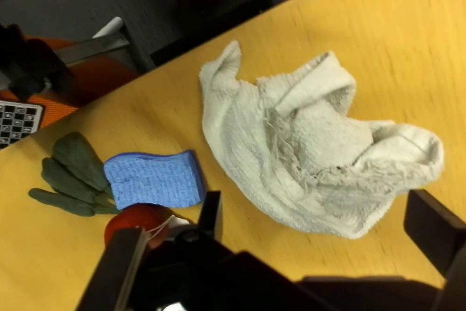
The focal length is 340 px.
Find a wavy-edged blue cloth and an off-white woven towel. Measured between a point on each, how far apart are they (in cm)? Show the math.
Wavy-edged blue cloth: at (157, 179), depth ≈ 39.8 cm
Off-white woven towel: at (322, 165), depth ≈ 28.0 cm
Difference in the image plane ≈ 17.0 cm
Depth difference = 39.8 - 28.0 = 11.8 cm
Straight-line distance = √(difference in the image plane² + depth difference²) = √(17.0² + 11.8²) = 20.7 cm
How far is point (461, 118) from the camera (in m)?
0.314
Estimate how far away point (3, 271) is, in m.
0.600
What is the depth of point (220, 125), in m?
0.330
